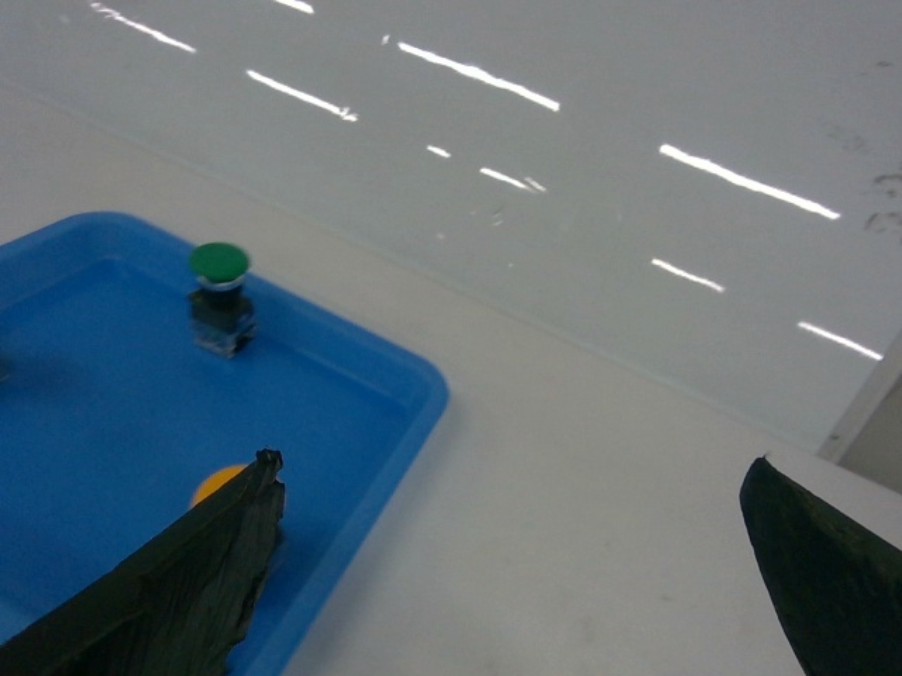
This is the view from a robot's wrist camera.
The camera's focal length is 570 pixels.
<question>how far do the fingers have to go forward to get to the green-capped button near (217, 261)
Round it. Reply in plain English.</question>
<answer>About 26 cm along the axis.</answer>
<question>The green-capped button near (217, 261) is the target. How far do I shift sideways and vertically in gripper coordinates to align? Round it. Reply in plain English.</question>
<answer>You'd move 17 cm left and 6 cm down.</answer>
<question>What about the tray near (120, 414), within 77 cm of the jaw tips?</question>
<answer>Yes.</answer>
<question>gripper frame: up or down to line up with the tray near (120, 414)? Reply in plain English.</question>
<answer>The gripper should go down.</answer>
